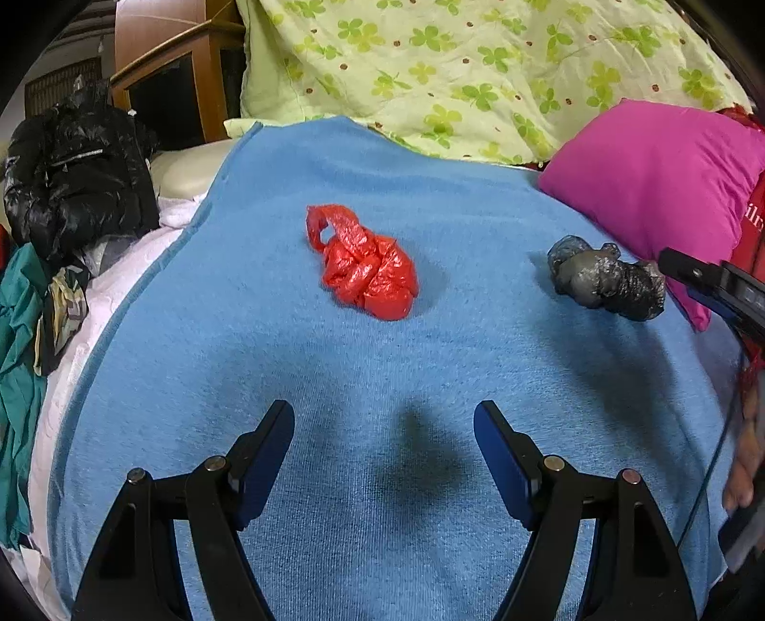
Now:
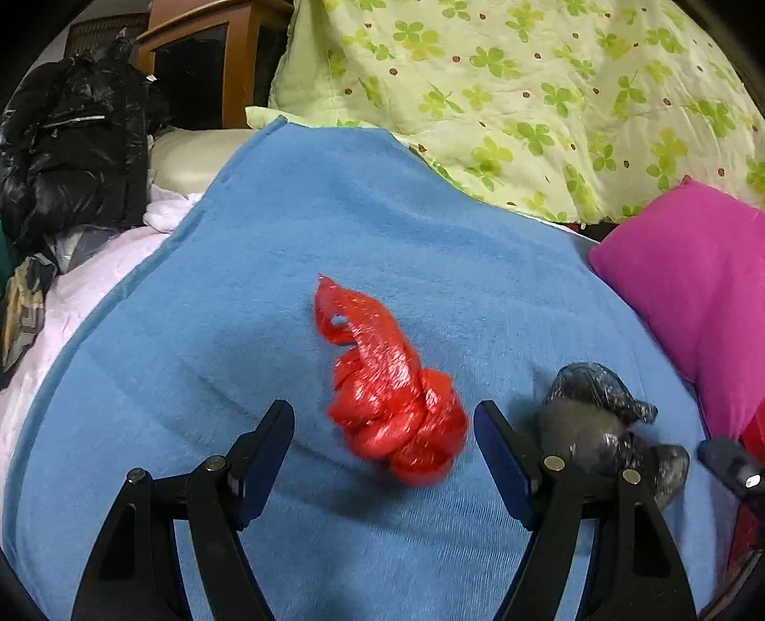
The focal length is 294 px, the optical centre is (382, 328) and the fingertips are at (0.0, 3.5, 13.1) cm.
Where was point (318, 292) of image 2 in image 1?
[308, 217]
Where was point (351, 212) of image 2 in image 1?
[327, 181]
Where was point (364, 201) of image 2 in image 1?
[335, 171]
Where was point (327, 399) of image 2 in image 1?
[321, 276]
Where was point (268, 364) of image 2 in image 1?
[279, 274]
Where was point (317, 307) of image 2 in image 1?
[309, 230]
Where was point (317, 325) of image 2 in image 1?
[311, 244]
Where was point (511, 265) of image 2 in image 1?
[459, 194]
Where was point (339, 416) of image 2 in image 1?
[329, 278]
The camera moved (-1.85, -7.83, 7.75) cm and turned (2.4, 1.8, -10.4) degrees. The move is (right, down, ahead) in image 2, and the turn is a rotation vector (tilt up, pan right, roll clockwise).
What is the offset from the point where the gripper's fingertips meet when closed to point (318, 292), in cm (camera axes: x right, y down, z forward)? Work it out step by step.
Same point in image 1: (308, 217)
Lens distortion: too large to triangulate
Estimated depth ≈ 16.6 cm
Right of the camera = (x - centre x) × depth / focal length = (318 - 382) × 16.6 / 294 = -3.6 cm
Down from the camera = (y - centre y) × depth / focal length = (292 - 328) × 16.6 / 294 = -2.0 cm
From the fingertips = (right, down, depth) - fingertips = (-3.6, -2.0, 16.6) - (0.0, 3.5, 13.1) = (-3.6, -5.5, 3.5) cm
Is that point where the fingertips would close? no
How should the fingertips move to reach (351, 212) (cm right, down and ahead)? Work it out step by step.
Same point in image 1: (327, 181)
Lens distortion: too large to triangulate
Estimated depth ≈ 31.8 cm
Right of the camera ≈ -3.5 cm
Down from the camera ≈ -13.3 cm
From the fingertips = (right, down, depth) - fingertips = (-3.5, -13.3, 31.8) - (0.0, 3.5, 13.1) = (-3.5, -16.8, 18.7) cm
Is that point where the fingertips would close? no
